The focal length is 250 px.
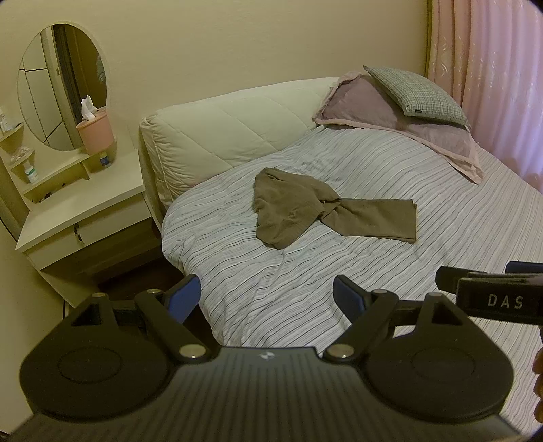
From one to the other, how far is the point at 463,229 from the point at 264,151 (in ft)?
2.572

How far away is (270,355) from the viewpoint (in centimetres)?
6.1

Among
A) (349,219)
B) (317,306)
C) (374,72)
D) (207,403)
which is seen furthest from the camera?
(374,72)

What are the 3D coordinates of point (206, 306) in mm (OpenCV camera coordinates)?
(-132, 181, 549)

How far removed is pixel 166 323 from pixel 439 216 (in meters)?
0.768

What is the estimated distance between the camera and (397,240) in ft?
2.009

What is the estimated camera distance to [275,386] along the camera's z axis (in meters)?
0.050

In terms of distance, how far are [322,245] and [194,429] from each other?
622mm

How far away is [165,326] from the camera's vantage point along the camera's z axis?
74mm

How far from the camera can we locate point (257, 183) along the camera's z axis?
787mm

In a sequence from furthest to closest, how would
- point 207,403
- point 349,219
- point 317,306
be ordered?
point 349,219 → point 317,306 → point 207,403

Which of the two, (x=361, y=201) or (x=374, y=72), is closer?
(x=361, y=201)

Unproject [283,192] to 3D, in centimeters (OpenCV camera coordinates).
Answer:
(5.3, -9.8, 73.0)

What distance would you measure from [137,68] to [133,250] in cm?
94.3

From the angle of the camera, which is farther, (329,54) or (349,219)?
(329,54)

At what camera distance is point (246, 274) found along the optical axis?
0.582 metres

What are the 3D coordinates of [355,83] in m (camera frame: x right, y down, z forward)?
(0.383, -0.603, 0.915)

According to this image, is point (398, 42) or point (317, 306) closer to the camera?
point (317, 306)

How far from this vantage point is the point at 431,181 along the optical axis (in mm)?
683

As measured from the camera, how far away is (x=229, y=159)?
0.949m

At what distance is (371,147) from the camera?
777mm

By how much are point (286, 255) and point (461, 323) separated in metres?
0.563

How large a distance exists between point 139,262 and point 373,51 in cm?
178.3
